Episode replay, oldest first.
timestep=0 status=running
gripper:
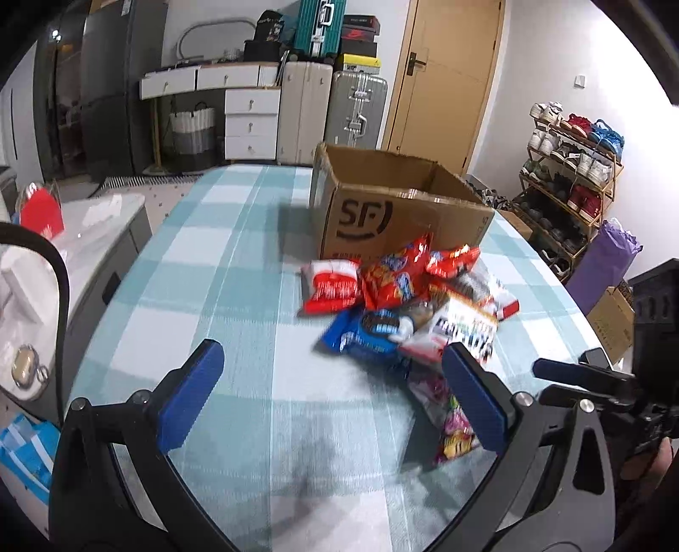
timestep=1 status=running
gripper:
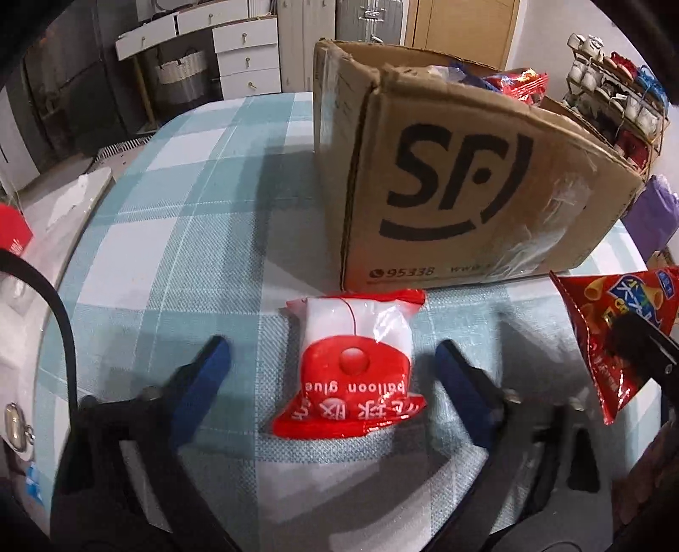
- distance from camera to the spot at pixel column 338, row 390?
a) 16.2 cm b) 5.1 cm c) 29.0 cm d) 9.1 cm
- d) 9.1 cm
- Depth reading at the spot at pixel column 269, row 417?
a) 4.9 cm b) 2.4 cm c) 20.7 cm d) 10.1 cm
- d) 10.1 cm
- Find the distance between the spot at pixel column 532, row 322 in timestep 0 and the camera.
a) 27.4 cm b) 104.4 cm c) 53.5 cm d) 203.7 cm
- a) 27.4 cm
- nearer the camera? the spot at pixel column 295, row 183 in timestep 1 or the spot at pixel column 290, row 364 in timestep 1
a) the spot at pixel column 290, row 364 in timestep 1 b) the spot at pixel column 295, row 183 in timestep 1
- a) the spot at pixel column 290, row 364 in timestep 1
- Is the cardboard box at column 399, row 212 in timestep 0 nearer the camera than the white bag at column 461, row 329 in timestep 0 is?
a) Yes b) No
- b) No
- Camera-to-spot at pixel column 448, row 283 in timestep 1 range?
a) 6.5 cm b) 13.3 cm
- b) 13.3 cm
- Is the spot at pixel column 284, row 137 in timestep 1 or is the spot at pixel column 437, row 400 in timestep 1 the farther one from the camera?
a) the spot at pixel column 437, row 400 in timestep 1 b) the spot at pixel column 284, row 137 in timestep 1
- b) the spot at pixel column 284, row 137 in timestep 1
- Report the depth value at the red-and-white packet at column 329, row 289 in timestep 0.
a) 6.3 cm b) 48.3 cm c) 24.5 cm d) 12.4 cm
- c) 24.5 cm
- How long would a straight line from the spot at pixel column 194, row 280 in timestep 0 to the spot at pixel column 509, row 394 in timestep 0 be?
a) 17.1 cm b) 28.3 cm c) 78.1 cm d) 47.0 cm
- b) 28.3 cm
